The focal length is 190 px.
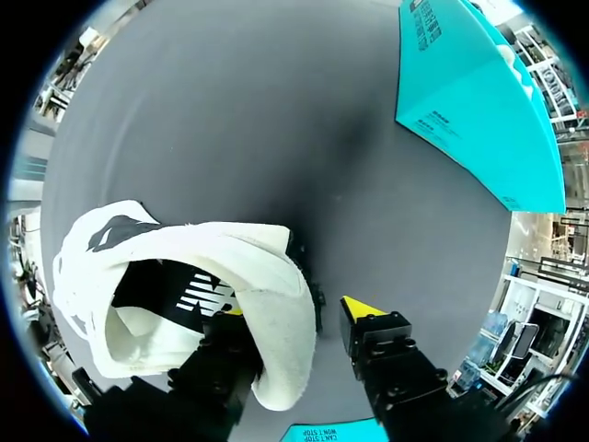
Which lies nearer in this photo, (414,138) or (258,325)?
(258,325)

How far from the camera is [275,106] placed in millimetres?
149

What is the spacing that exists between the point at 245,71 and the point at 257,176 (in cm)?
11.8

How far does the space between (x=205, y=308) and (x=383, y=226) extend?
0.162 m

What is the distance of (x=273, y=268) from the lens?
88 millimetres

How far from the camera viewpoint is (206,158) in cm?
14.3

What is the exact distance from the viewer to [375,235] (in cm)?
17.0

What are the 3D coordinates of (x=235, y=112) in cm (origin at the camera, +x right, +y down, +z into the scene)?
(-6.7, -10.3, 14.4)

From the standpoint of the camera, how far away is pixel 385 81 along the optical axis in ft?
0.533

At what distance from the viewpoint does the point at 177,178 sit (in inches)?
5.52

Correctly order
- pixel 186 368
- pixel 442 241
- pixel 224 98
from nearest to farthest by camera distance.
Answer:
pixel 186 368 < pixel 224 98 < pixel 442 241

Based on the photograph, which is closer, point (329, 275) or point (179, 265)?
point (179, 265)

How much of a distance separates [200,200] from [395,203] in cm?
17.7

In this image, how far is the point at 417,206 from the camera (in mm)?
176

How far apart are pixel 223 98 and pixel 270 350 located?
198mm

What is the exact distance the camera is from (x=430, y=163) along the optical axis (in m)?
0.176

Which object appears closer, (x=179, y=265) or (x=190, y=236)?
(x=190, y=236)

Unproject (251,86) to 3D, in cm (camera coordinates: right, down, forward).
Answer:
(-5.5, -13.4, 14.4)

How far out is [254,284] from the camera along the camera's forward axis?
0.072 metres

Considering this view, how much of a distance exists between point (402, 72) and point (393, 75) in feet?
0.042

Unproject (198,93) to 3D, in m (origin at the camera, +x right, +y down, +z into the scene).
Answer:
(-0.111, -0.133, 0.135)

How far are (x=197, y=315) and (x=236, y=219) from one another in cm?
8.2

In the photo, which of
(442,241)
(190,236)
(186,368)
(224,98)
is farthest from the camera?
(442,241)
